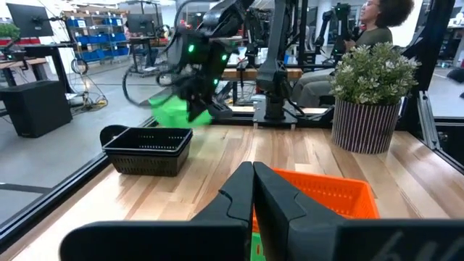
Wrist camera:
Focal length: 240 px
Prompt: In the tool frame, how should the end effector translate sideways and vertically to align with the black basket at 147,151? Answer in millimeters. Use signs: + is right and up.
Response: -175, -132

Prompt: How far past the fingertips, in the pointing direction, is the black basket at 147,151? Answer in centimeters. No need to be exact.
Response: 31

